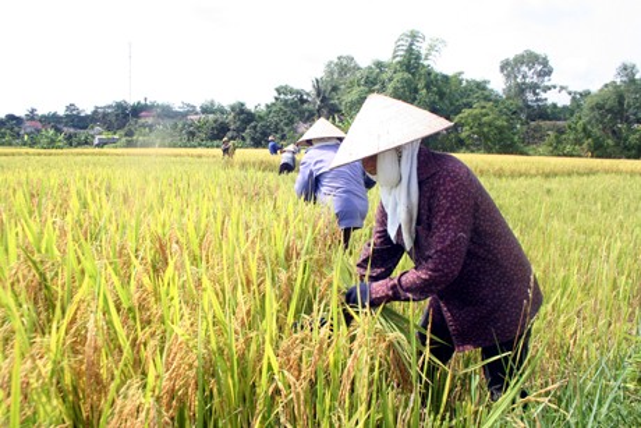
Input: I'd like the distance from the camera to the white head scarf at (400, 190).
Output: 254.1 centimetres
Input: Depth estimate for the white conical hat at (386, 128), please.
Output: 251.1 centimetres
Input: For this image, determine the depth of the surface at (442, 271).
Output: 247.8 centimetres
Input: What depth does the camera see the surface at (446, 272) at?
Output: 247.8 centimetres
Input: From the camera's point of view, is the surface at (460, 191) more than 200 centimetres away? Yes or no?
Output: yes
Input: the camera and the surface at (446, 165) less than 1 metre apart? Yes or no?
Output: no
